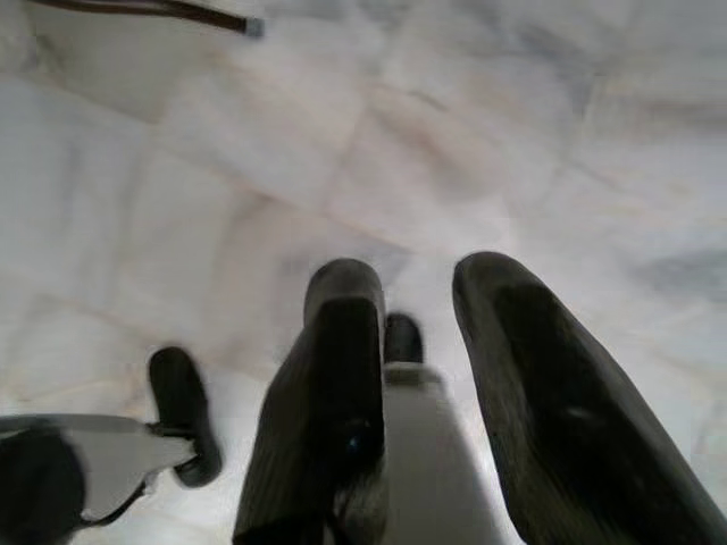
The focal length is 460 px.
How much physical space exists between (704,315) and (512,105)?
0.380 m

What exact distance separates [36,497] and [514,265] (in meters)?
0.365

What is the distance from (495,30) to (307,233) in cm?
39.0

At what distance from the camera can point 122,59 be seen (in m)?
0.749

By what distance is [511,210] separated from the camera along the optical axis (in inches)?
24.31

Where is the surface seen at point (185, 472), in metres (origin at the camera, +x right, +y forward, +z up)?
(-0.238, 0.608, -0.278)

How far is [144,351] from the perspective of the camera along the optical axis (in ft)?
2.147

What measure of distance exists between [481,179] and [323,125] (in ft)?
0.765

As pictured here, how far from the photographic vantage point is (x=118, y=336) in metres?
0.658

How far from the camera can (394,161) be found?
2.074ft

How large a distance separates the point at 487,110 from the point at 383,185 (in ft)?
0.583

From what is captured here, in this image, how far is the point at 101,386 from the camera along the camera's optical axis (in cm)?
65.8

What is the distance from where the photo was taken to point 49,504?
314 mm

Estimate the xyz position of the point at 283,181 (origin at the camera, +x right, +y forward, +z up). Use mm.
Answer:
(-112, 644, 121)

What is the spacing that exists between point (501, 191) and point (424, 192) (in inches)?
4.13

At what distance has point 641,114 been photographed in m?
0.613

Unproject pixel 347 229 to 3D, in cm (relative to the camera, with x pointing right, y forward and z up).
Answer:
(-2.1, 63.5, 5.1)

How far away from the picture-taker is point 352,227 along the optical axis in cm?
63.4
